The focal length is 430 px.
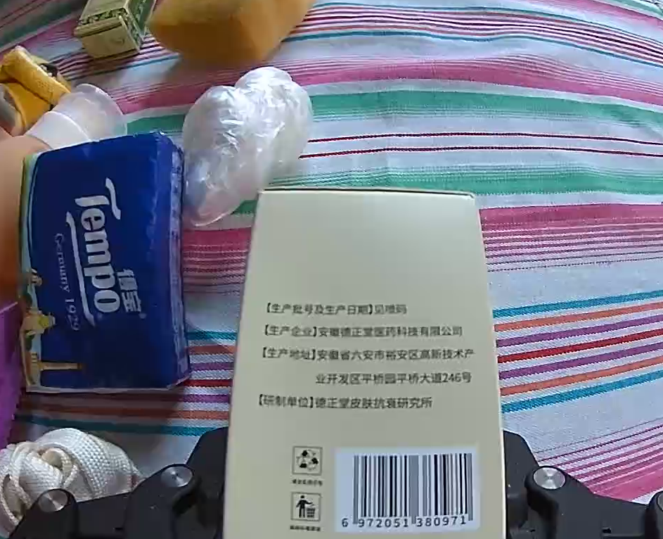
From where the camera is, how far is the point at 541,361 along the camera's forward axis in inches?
4.97

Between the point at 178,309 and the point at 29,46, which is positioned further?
the point at 29,46

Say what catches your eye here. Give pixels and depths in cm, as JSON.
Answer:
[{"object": "blue tissue pack", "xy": [104, 268], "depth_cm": 10.9}, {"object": "small green tin", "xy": [118, 4], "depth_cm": 18.1}, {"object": "cream carton", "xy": [364, 352], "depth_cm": 7.7}, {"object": "yellow sponge", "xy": [230, 8], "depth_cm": 16.4}]

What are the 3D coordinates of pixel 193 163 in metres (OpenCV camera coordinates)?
(-0.044, -0.033, 0.129)

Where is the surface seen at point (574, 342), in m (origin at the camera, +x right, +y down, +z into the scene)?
(0.081, 0.024, 0.128)

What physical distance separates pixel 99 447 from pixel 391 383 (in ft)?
0.277

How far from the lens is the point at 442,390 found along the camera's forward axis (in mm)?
74

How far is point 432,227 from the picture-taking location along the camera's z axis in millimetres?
87

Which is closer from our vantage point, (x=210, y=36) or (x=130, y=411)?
(x=130, y=411)

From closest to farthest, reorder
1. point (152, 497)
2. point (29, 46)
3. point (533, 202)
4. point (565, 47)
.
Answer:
point (152, 497)
point (533, 202)
point (565, 47)
point (29, 46)

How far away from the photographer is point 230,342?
0.440 ft

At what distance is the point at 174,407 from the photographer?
125 mm

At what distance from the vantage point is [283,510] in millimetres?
66

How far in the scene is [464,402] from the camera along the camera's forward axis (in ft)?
0.239

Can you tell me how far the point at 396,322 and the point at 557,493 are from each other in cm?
4.8

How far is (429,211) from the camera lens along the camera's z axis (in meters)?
0.088

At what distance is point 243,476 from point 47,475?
0.063 meters
